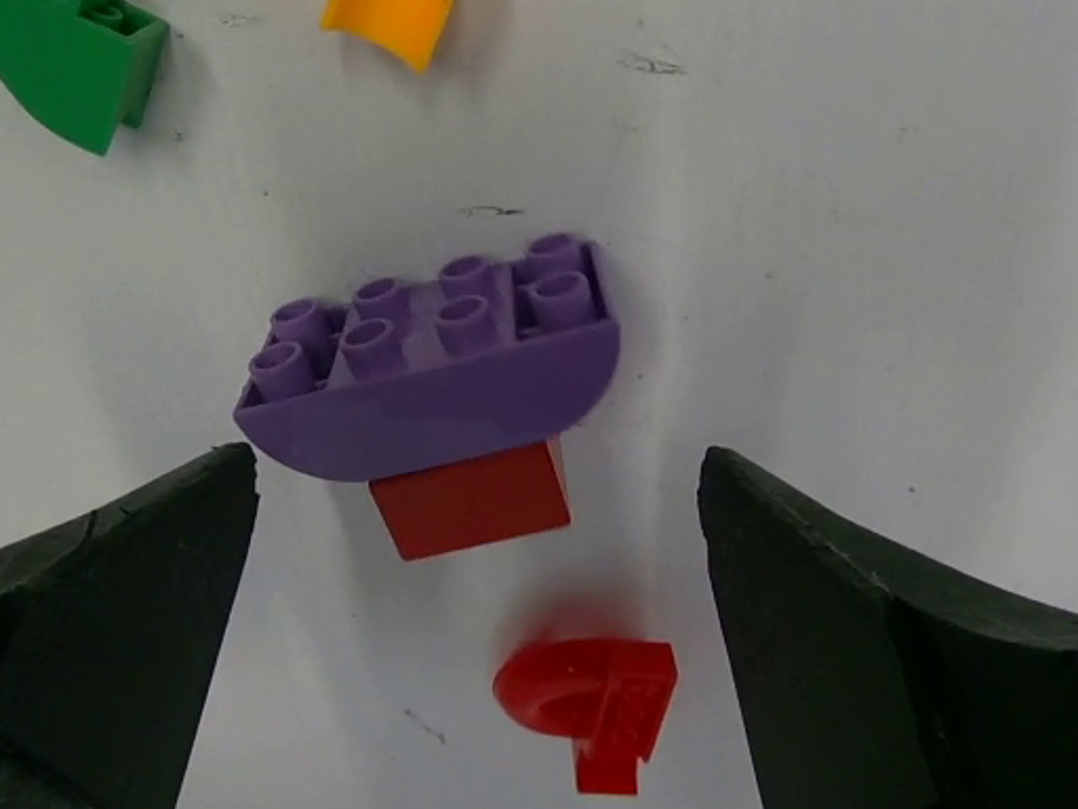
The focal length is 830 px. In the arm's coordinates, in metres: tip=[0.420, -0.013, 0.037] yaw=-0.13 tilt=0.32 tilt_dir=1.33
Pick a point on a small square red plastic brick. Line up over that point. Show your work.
Small square red plastic brick: pixel (502, 496)
Where the gripper would land: (473, 462)
Error right in the image ≈ 0.005 m
Error up in the image ≈ -0.001 m
Image right, in the arm's axes = (cos(yaw), sin(yaw)) = (cos(-0.13), sin(-0.13)) = (0.992, -0.130)
Image up, in the arm's axes = (-sin(yaw), cos(yaw)) = (0.130, 0.992)
Move = error right · image right + error up · image up = 0.005 · (0.992, -0.130) + (-0.001) · (0.130, 0.992) = (0.005, -0.002) m
Goal = tip + move = (0.420, -0.013) + (0.005, -0.002) = (0.425, -0.015) m
Distance to move = √(0.005² + (-0.002)²) = 0.005 m
Lined up before moving (within 0.02 m)? 0.005 < 0.02, so yes
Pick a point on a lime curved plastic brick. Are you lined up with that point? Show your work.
Lime curved plastic brick: pixel (38, 11)
Where the gripper would land: (473, 462)
Error right in the image ≈ -0.059 m
Error up in the image ≈ 0.075 m
Image right, in the arm's axes = (cos(yaw), sin(yaw)) = (cos(-0.13), sin(-0.13)) = (0.992, -0.130)
Image up, in the arm's axes = (-sin(yaw), cos(yaw)) = (0.130, 0.992)
Move = error right · image right + error up · image up = -0.059 · (0.992, -0.130) + 0.075 · (0.130, 0.992) = (-0.049, 0.082) m
Goal = tip + move = (0.420, -0.013) + (-0.049, 0.082) = (0.371, 0.069) m
Distance to move = √((-0.049)² + 0.082²) = 0.096 m
Lined up (within 0.02 m)? 0.096 ≥ 0.02, so no
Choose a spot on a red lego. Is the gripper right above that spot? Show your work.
Red lego: pixel (601, 692)
Where the gripper would land: (473, 462)
Error right in the image ≈ 0.029 m
Error up in the image ≈ -0.073 m
Image right, in the arm's axes = (cos(yaw), sin(yaw)) = (cos(-0.13), sin(-0.13)) = (0.992, -0.130)
Image up, in the arm's axes = (-sin(yaw), cos(yaw)) = (0.130, 0.992)
Move = error right · image right + error up · image up = 0.029 · (0.992, -0.130) + (-0.073) · (0.130, 0.992) = (0.019, -0.076) m
Goal = tip + move = (0.420, -0.013) + (0.019, -0.076) = (0.439, -0.089) m
Distance to move = √(0.019² + (-0.076)²) = 0.078 m
Lined up (within 0.02 m)? 0.078 ≥ 0.02, so no
